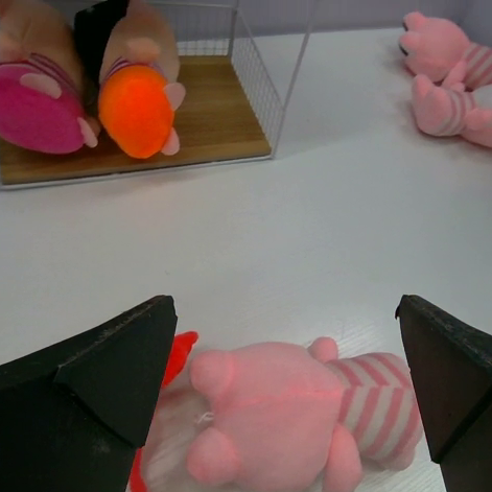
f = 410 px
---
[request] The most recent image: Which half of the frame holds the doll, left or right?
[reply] Left.
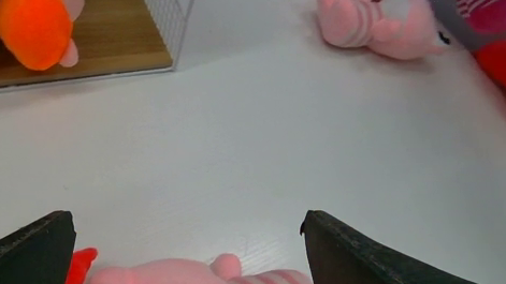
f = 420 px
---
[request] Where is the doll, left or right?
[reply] Left.
